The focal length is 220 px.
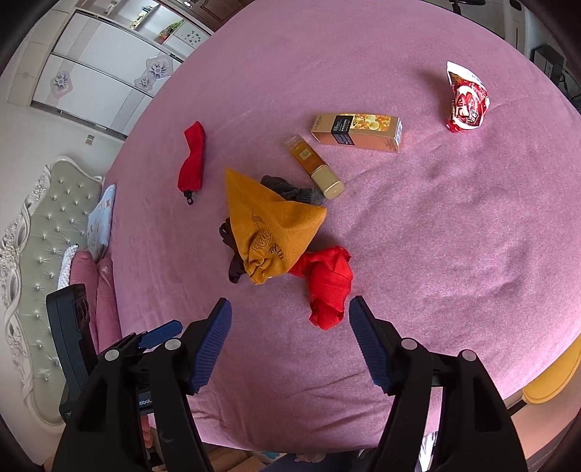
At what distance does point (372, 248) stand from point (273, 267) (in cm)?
12.2

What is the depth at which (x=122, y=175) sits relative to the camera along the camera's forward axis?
1.055 m

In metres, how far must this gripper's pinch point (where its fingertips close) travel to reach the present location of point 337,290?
0.121

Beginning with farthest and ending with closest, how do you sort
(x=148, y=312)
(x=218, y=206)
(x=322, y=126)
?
1. (x=148, y=312)
2. (x=218, y=206)
3. (x=322, y=126)

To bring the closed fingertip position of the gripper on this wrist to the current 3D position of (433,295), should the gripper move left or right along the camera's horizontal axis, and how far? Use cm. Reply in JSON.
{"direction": "right", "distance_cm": 15.8}

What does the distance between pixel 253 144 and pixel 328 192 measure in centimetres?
21.5

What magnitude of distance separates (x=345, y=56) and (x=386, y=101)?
167mm

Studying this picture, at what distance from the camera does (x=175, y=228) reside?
1.696ft

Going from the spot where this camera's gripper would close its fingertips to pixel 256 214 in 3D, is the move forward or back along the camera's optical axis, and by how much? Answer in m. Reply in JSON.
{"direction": "forward", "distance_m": 0.108}

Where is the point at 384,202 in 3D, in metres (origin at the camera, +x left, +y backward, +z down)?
(-0.118, -0.255, -0.051)

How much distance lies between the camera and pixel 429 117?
223mm

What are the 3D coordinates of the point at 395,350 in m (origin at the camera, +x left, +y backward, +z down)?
(-0.042, -0.074, 0.042)

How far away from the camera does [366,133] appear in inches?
9.51

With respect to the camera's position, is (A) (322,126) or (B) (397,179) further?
(A) (322,126)

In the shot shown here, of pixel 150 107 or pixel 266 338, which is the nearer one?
pixel 266 338

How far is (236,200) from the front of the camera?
24.4 centimetres

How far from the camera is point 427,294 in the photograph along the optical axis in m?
0.209

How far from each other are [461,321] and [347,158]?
257 millimetres

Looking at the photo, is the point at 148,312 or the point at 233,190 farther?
the point at 148,312

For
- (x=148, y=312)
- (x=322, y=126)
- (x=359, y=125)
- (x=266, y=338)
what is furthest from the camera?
(x=148, y=312)

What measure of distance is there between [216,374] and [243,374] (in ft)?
0.267

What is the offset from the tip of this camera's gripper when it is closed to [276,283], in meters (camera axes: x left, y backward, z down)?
(0.019, -0.196, 0.021)

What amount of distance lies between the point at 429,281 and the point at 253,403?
0.328 meters

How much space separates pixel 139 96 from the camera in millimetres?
1650

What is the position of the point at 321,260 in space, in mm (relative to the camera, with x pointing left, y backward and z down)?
(-36, -252, 19)

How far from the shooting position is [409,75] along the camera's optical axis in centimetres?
24.0

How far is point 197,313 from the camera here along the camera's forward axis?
1.376 ft
